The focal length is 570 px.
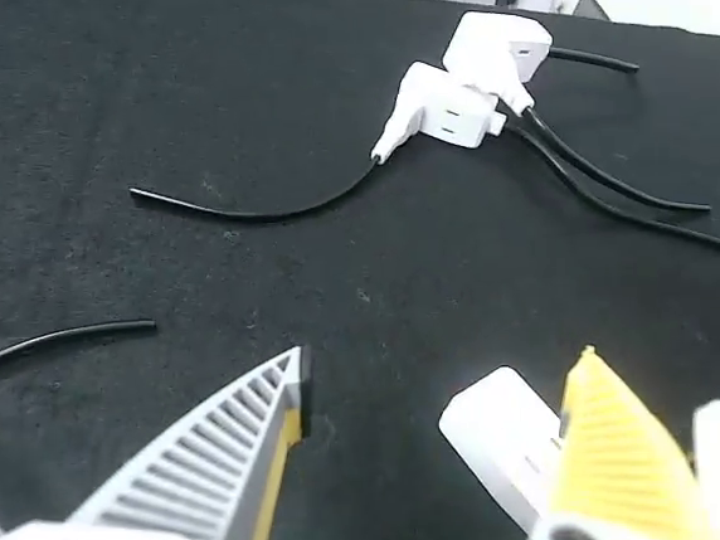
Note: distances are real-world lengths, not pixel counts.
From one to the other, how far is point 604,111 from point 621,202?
71 mm

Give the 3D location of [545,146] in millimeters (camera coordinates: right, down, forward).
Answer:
(94, -63, 294)

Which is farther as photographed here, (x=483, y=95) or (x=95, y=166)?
(x=483, y=95)

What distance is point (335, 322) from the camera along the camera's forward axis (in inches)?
8.66

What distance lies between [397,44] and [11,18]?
209 mm

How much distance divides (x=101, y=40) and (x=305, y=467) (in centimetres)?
24.3

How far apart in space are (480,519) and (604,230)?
5.92 inches

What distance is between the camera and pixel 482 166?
0.935ft

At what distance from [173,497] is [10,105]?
0.245m

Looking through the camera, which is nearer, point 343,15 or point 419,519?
point 419,519

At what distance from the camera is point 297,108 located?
11.34 inches

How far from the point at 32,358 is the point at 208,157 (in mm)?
114

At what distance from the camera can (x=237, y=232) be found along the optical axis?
0.237 metres

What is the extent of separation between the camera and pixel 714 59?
38.1cm

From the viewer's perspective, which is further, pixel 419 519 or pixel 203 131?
pixel 203 131

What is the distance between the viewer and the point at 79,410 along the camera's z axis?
0.606 ft

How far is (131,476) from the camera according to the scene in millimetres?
88

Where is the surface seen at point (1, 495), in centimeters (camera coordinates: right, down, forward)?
(-10.7, 6.7, 16.7)

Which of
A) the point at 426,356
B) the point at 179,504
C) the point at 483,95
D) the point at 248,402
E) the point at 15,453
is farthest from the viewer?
the point at 483,95

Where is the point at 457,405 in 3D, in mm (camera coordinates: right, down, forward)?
(32, 45, 193)

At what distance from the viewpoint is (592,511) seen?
0.278 feet

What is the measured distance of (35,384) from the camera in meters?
0.187

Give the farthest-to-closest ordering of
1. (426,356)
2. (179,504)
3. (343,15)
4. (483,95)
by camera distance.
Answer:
(343,15), (483,95), (426,356), (179,504)
